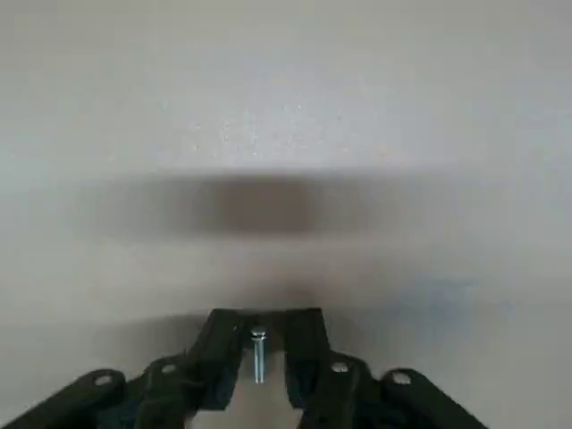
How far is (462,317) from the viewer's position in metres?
0.163

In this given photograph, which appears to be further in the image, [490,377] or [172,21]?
[490,377]

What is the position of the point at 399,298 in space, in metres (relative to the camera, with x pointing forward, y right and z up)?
(0.161, 0.052, -0.037)

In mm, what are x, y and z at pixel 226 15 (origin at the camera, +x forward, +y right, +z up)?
(143, -26, 85)

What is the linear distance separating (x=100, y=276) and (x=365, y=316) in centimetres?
12.3

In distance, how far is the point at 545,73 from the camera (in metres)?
0.150

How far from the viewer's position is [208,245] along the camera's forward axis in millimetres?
156

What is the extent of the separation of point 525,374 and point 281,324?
122mm

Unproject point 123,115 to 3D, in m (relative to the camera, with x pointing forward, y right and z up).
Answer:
(0.149, -0.071, 0.044)

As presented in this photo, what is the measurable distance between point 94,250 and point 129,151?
48 mm

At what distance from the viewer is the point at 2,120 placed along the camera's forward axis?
0.485 feet

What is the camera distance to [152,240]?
15.5cm

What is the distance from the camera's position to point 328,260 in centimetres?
15.8

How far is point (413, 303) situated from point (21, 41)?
203 millimetres

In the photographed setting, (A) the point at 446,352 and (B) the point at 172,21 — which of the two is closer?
(B) the point at 172,21

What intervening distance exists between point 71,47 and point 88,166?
49mm

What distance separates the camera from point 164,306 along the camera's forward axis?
0.159 m

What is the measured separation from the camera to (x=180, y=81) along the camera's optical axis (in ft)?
0.483

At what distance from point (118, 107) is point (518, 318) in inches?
8.16

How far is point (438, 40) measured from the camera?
0.481 ft
